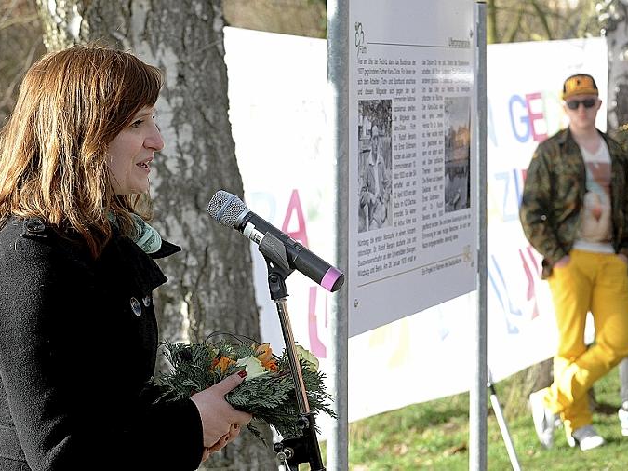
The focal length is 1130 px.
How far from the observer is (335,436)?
308 centimetres

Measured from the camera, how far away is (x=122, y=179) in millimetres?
2295

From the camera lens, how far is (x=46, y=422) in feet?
6.70

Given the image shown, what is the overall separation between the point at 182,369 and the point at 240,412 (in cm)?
17

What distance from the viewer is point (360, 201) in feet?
10.3

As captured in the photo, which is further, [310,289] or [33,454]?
[310,289]

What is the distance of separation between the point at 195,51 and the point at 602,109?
3719 mm

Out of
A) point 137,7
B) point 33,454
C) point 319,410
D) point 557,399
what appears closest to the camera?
point 33,454

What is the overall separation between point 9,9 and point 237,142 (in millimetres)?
3466

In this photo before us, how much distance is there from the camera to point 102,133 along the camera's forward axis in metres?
2.20

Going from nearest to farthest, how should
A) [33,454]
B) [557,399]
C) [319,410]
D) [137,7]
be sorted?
[33,454] < [319,410] < [137,7] < [557,399]

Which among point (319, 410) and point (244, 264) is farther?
point (244, 264)

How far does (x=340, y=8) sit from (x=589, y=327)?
4.48 meters

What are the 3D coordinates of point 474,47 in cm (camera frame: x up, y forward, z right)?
(68, 411, 58)

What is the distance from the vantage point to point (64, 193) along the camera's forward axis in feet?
7.09

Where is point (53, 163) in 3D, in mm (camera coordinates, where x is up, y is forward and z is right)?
(138, 2177, -497)

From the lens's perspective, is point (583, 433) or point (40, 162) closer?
point (40, 162)

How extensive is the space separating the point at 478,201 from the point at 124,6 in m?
1.50

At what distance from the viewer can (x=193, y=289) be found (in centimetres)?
428

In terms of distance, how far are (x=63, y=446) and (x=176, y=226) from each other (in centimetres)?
221

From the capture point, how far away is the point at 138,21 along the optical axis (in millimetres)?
4142

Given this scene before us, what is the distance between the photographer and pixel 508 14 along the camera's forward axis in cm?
1168

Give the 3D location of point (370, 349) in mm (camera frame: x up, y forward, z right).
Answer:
(-534, 5308, 266)
